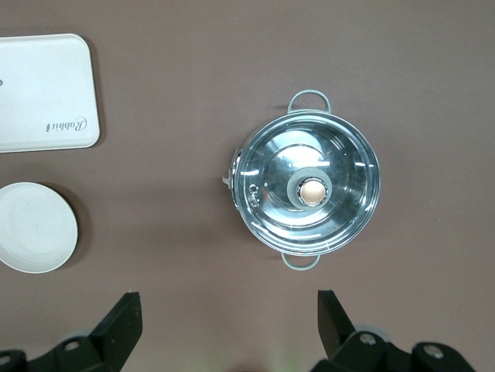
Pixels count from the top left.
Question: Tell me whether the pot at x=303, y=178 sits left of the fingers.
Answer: No

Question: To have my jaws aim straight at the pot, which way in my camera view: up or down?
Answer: Up

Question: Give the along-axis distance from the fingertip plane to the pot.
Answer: Roughly 30cm

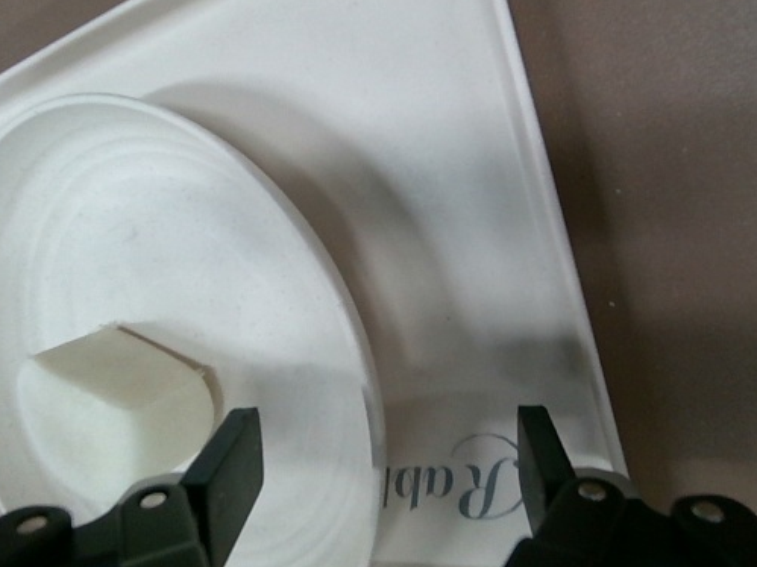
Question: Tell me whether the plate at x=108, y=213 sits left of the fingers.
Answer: Yes

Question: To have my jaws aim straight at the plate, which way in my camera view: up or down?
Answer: Up

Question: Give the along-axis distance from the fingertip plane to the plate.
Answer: Roughly 6cm

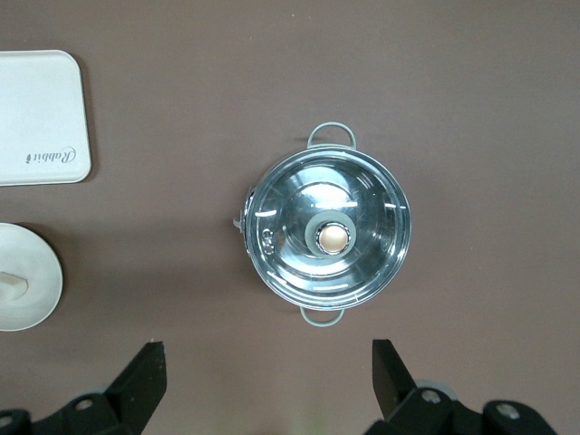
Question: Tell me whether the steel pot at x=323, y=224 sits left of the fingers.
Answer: No

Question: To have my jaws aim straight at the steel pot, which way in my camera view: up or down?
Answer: Up

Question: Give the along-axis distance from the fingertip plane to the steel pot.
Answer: Roughly 31cm

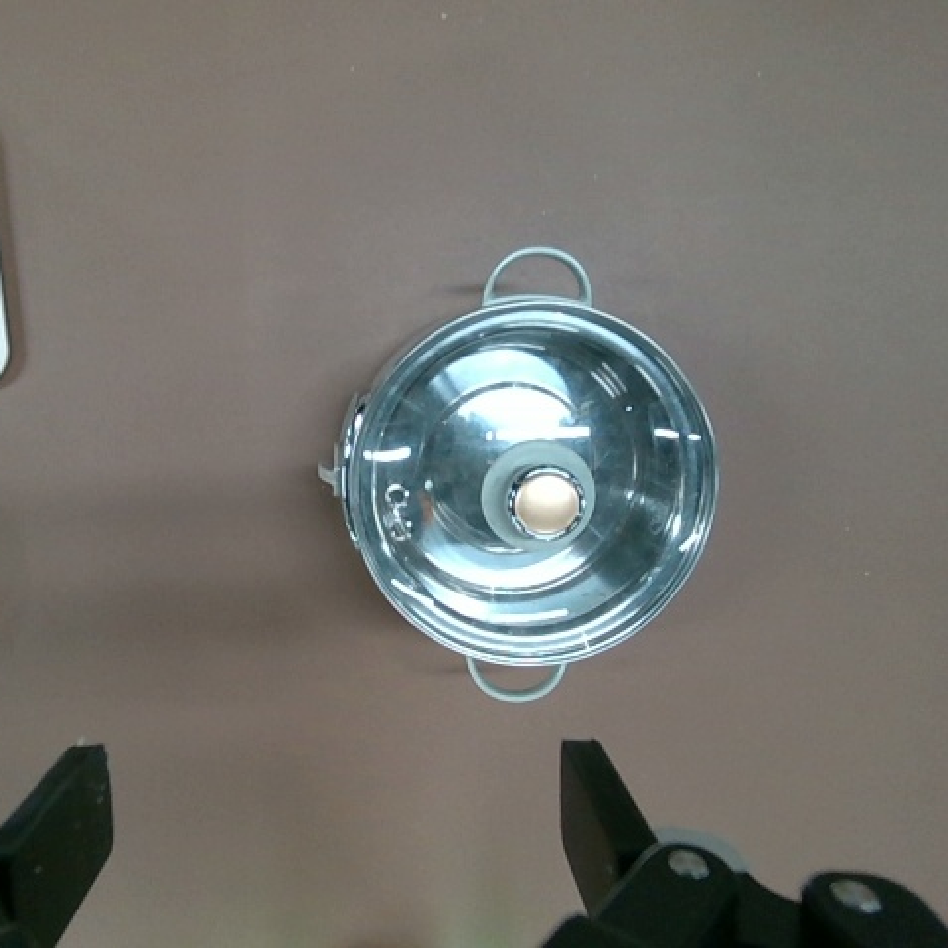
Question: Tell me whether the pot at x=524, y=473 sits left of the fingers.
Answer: No

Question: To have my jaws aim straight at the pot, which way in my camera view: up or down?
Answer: Up

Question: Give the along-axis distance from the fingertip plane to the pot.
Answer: Roughly 30cm

